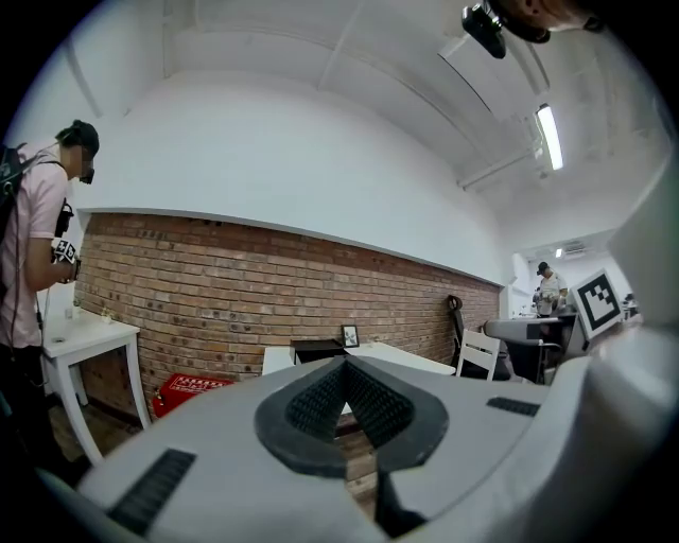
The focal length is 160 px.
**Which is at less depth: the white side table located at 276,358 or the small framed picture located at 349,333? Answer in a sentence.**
The nearer one is the white side table.

